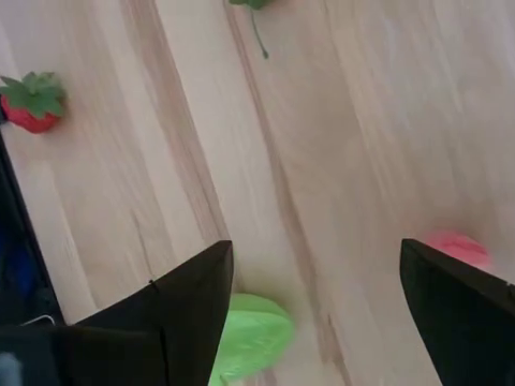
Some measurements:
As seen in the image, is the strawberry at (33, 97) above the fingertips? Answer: Yes.
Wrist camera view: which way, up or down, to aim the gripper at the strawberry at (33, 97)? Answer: Nudge it up.
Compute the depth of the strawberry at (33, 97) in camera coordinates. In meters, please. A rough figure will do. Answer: Close to 0.23 m.
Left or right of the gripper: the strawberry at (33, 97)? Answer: The strawberry at (33, 97)? left.
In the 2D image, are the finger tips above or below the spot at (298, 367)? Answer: The finger tips appear above the spot at (298, 367) in the 2D image.
